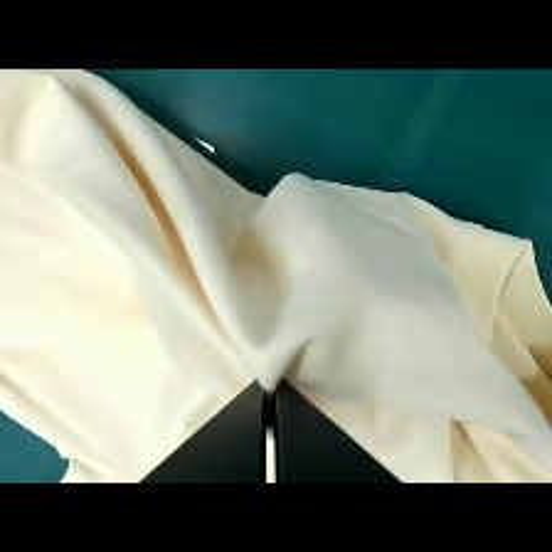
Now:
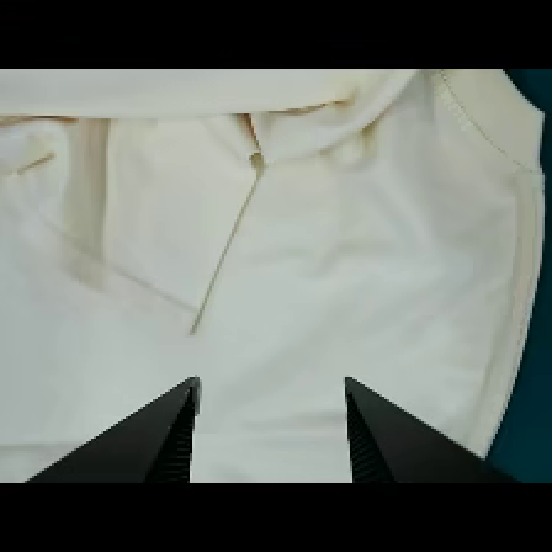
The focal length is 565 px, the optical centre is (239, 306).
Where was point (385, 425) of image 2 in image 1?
on the gripper
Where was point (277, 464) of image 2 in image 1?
out of view
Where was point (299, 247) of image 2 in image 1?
out of view
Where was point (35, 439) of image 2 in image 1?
out of view
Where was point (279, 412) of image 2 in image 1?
out of view
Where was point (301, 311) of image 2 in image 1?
out of view
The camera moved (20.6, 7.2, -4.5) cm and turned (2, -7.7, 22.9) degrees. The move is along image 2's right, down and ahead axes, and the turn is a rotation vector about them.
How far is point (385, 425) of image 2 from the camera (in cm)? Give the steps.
In image 1: it moves with the camera, so can't triangulate
Depth ≈ 13.1 cm
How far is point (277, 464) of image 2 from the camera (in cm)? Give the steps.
In image 1: out of view, so can't triangulate
Depth ≈ 34.0 cm
